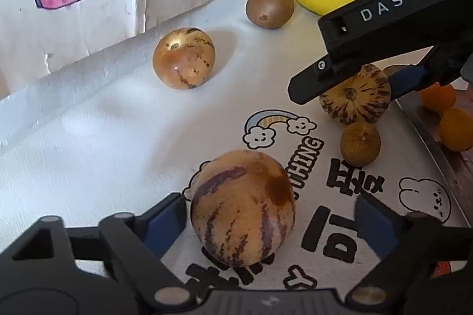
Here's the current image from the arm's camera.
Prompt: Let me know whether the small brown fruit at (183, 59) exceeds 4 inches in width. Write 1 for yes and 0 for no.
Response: 0

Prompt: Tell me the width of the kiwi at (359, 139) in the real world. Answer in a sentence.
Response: That'd be about 1 inch.

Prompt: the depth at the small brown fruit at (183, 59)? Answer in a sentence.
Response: The depth is 9 inches.

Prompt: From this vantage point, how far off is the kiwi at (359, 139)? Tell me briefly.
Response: 8 inches from the camera.

